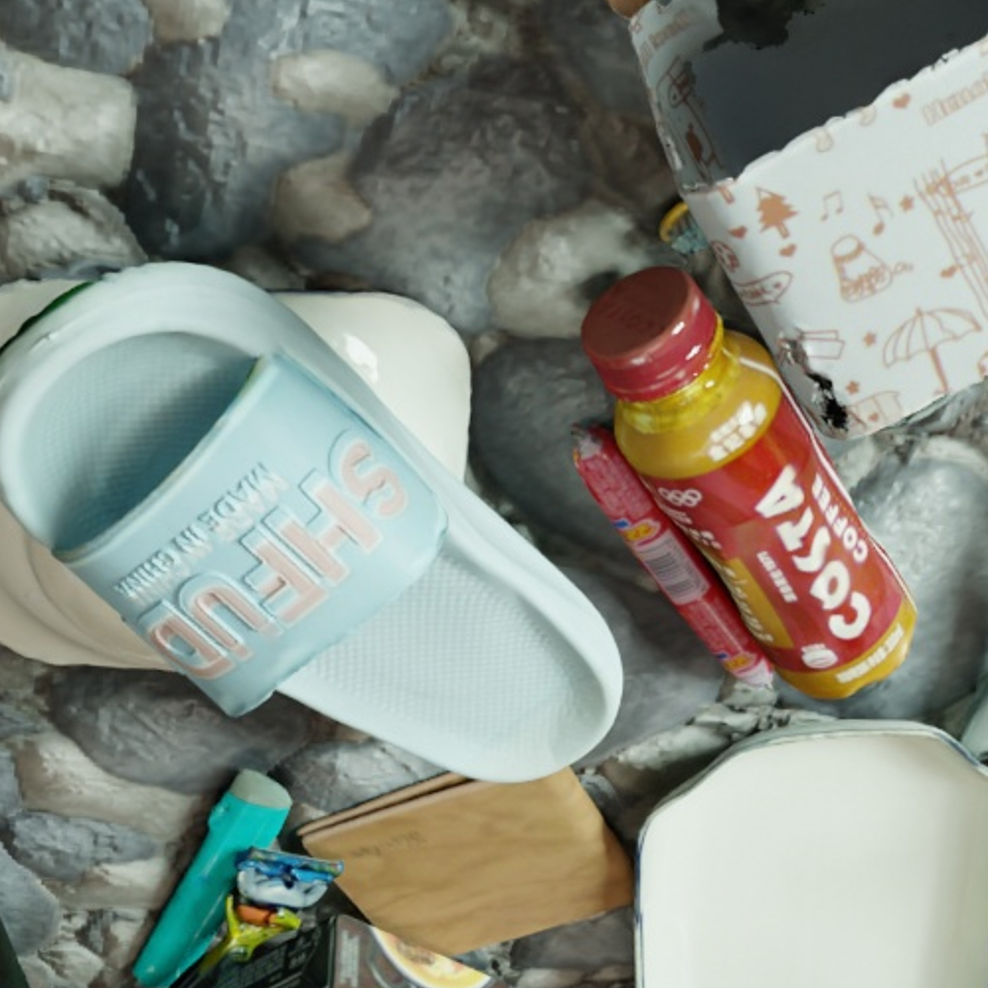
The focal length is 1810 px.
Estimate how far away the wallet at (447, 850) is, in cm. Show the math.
Edge pixels: (345, 895), (606, 822)
Actual span ≈ 11.2 cm
Apparent span = √((606 - 345)² + (895 - 822)²) = 271 px
Distance = focal length · actual span / apparent span = 1810 · 11.2 / 271 = 74.8 cm
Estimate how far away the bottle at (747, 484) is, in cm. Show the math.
Edge pixels: (622, 278), (867, 688)
Actual span ≈ 16.0 cm
Apparent span = √((867 - 622)² + (688 - 278)²) = 478 px
Distance = focal length · actual span / apparent span = 1810 · 16.0 / 478 = 60.6 cm
